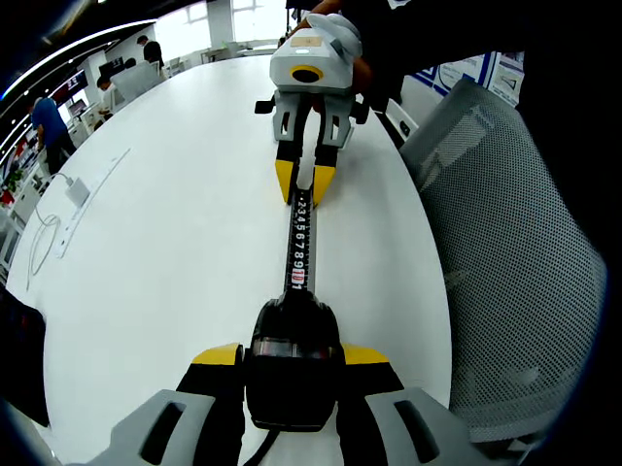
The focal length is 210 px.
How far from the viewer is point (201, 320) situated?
0.535 feet

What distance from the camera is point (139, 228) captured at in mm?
212

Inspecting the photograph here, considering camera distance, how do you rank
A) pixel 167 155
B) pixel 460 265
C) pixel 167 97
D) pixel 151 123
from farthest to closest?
pixel 167 97
pixel 151 123
pixel 167 155
pixel 460 265

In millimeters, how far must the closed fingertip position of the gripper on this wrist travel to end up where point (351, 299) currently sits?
77

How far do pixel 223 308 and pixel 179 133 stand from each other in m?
0.390

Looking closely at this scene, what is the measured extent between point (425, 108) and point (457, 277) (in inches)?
27.44

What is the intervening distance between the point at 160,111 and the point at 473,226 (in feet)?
2.714

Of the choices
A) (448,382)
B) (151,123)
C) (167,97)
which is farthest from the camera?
(167,97)

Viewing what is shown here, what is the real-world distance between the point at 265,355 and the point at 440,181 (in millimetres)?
312

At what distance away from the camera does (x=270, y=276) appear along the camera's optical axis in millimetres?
188

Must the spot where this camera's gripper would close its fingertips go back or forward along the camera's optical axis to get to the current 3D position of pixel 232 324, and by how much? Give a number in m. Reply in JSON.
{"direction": "forward", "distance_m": 0.048}

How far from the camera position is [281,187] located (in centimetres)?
21.7

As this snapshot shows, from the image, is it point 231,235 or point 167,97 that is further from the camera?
point 167,97

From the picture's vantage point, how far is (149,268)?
186 mm

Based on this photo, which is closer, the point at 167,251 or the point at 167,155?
the point at 167,251

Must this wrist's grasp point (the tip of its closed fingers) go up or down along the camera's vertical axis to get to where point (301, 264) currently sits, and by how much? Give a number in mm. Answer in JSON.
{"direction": "up", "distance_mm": 42}

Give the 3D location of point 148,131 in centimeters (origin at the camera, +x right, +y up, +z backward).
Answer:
(-39.7, 30.4, -37.2)

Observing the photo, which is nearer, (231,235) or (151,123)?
(231,235)

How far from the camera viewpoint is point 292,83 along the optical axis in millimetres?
154

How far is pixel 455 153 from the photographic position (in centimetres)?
21.5

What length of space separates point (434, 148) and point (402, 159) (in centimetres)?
7.0

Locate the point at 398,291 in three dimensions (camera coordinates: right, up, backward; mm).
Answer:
(97, -44, -181)

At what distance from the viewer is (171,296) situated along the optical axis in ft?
0.565

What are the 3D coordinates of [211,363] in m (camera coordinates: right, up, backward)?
(-0.040, -0.054, -0.078)

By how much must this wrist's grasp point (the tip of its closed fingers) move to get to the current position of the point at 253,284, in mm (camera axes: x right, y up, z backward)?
(-45, 24, -67)

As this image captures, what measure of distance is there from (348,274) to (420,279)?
81 millimetres

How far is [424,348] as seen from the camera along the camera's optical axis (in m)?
0.152
